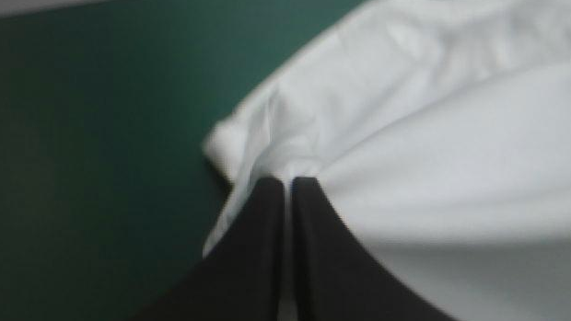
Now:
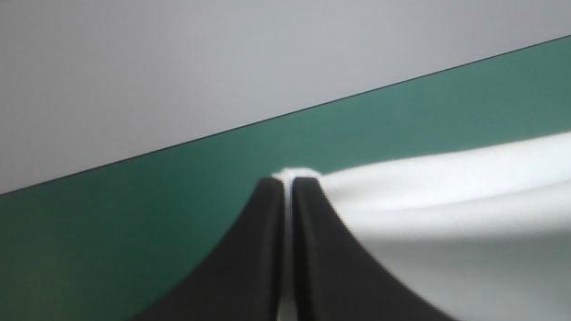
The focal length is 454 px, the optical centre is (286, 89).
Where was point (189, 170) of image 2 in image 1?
[162, 21]
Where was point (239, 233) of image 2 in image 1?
on the gripper
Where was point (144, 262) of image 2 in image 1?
[102, 114]
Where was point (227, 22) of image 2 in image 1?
out of view
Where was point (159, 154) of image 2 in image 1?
[127, 1]
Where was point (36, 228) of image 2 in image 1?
out of view
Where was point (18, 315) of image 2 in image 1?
out of view
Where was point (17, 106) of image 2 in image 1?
out of view
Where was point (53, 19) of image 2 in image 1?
out of view
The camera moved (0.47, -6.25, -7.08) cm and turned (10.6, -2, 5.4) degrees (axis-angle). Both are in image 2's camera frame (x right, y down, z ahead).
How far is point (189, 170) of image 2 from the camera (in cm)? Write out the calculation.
Match in image 1: (162, 21)
Lens distortion: small
Without the rotation = (162, 21) rotated by (-10.6, 2, -5.4) degrees = (178, 117)
Disparity in y = 117 − 170 = -53 px
Pixels from centre = 117 − 89 = 28 px
Depth = (focal length × move down − pixels from centre × move ahead) / disparity = (454 × (-6.25) − 28 × (-7.08)) / (-53) = (-2837.5 − (-198.24)) / (-53) = -2639.26 / (-53) = 49.8 cm
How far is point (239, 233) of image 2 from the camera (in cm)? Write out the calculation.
Match in image 1: it moves with the camera, so can't triangulate
Depth by eye ≈ 8.8 cm
